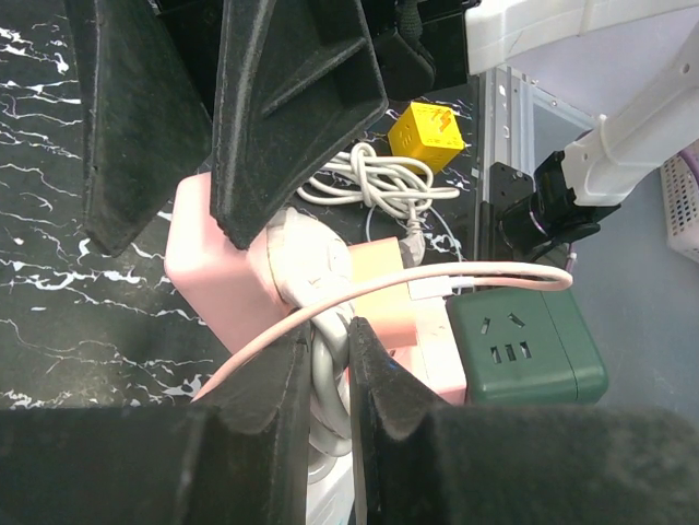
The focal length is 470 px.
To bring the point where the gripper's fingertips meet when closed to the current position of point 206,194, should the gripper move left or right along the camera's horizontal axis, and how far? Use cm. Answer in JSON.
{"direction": "left", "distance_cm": 3.8}

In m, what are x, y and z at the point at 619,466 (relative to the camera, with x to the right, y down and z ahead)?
(0.018, 0.014, 0.032)

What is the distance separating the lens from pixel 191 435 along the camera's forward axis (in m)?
0.035

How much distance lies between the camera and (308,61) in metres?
0.146

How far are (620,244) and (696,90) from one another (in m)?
0.416

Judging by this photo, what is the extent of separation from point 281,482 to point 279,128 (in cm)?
9.7

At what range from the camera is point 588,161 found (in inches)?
18.47

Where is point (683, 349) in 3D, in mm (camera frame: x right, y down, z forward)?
(495, 129, 705)

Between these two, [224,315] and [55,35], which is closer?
[224,315]

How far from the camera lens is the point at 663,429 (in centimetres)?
3.4

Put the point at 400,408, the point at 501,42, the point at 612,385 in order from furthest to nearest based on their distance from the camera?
the point at 612,385 → the point at 501,42 → the point at 400,408

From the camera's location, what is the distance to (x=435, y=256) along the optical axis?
0.561 meters

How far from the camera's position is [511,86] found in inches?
29.09

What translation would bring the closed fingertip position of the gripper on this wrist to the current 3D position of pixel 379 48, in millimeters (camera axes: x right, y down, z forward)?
(21, -128, 93)

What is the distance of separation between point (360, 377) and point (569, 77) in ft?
2.640

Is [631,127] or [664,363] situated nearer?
[631,127]

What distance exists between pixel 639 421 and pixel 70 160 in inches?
18.86

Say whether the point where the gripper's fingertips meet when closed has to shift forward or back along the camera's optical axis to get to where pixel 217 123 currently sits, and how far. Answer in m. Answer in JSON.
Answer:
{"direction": "back", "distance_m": 0.030}

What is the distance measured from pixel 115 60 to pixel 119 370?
0.299m

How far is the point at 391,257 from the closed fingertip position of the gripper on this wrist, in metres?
0.037

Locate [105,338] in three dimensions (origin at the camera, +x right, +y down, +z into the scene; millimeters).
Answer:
(-201, 62, 381)

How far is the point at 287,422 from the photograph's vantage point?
7.4cm

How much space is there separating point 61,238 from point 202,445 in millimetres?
425

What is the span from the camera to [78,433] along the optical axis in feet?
0.105

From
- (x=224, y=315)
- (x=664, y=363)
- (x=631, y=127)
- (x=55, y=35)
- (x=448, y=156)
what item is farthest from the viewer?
(x=664, y=363)

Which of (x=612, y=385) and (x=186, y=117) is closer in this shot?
(x=186, y=117)

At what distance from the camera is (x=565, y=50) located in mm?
712
